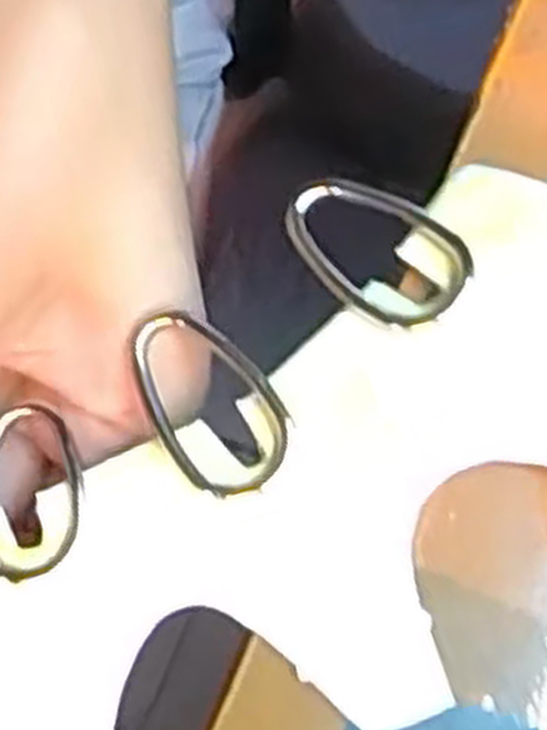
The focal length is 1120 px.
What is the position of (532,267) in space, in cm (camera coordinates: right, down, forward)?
(4.2, -1.6, 18.4)

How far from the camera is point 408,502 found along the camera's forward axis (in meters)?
0.178

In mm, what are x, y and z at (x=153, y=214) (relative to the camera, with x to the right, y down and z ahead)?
(-20, -25, 183)

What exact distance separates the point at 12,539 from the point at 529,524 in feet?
0.268

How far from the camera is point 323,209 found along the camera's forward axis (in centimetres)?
19.0

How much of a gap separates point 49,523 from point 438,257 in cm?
7.6

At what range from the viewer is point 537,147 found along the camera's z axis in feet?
0.628

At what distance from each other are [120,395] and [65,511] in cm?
2.2

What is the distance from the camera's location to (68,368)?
18.5 centimetres

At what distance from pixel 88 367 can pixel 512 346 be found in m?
0.069

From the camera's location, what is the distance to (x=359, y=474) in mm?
179

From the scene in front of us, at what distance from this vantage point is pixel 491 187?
18.9cm

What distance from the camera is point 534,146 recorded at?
19.2cm

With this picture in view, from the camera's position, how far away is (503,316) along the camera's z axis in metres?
0.183

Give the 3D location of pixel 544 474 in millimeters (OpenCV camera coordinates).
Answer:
(42, 17, 181)

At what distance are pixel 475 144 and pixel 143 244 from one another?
0.059 metres

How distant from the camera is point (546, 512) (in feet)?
0.594

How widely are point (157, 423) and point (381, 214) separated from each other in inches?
2.03
